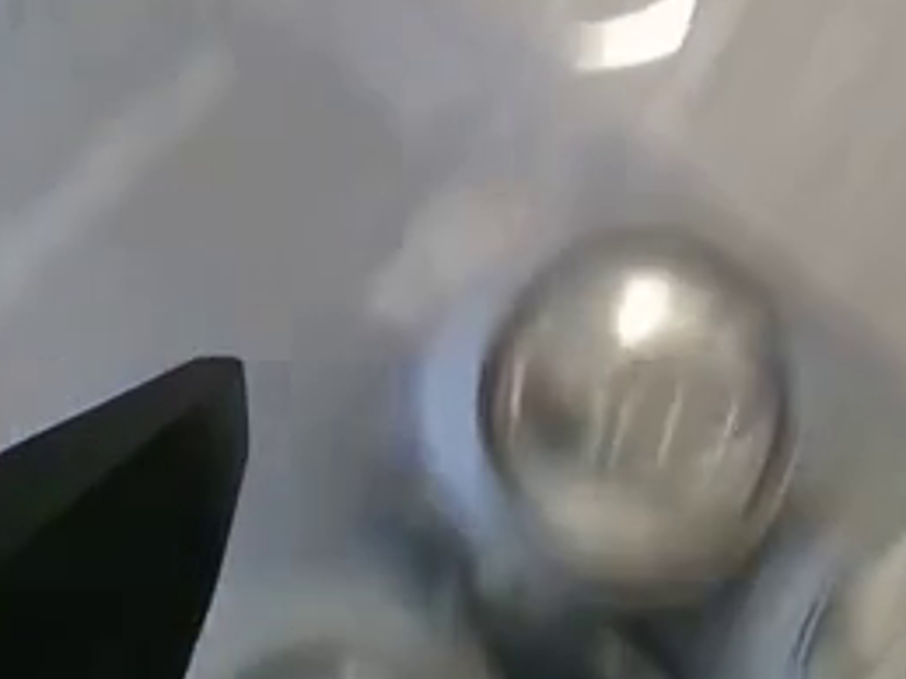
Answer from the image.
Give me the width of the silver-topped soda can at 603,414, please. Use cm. About 10.0 cm across.
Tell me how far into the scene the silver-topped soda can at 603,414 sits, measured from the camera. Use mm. Approximately 303 mm.
